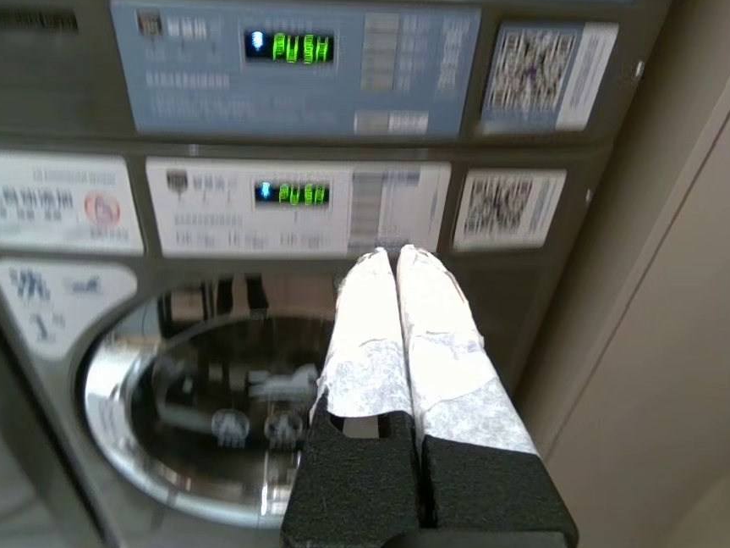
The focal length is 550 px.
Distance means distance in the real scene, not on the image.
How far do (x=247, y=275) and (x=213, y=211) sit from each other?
0.087 m

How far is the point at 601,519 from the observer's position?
99.5cm

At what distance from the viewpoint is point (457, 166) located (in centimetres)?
51.6

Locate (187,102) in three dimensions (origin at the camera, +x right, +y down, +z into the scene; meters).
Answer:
(-0.147, -0.141, 0.450)

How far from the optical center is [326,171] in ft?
1.651

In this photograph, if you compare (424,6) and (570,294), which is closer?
(424,6)

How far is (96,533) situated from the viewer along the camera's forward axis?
40.40 inches

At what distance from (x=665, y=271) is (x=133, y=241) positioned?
0.565m

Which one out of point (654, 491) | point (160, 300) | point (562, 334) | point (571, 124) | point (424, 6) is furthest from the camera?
point (654, 491)

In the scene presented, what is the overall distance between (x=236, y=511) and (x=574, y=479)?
552 mm

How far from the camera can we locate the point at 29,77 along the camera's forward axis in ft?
1.414

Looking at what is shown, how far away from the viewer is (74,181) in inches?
19.38

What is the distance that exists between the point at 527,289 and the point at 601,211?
11.7 centimetres

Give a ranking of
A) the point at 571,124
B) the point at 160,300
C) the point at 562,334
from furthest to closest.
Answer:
the point at 562,334 → the point at 160,300 → the point at 571,124

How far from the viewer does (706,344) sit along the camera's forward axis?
2.282ft

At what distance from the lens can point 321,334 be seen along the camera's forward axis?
2.177 ft

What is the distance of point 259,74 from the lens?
440mm

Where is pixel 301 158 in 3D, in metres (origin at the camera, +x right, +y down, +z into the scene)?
(-0.057, -0.103, 0.492)

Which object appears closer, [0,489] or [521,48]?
[521,48]

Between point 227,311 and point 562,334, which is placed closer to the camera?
point 227,311

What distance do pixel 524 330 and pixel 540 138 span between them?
0.269 m

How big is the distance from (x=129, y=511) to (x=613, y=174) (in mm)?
877

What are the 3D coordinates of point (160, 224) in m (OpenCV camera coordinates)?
(-0.199, -0.048, 0.525)
